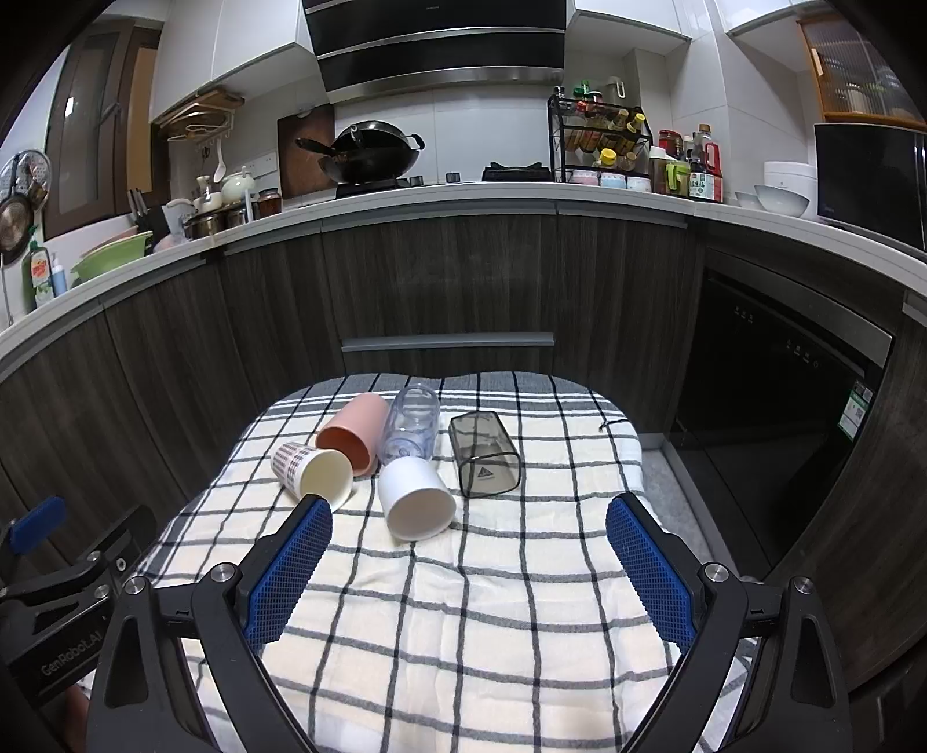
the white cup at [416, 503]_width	6.1 cm.
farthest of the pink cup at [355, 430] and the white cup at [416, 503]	The pink cup.
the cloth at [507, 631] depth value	24.1 cm.
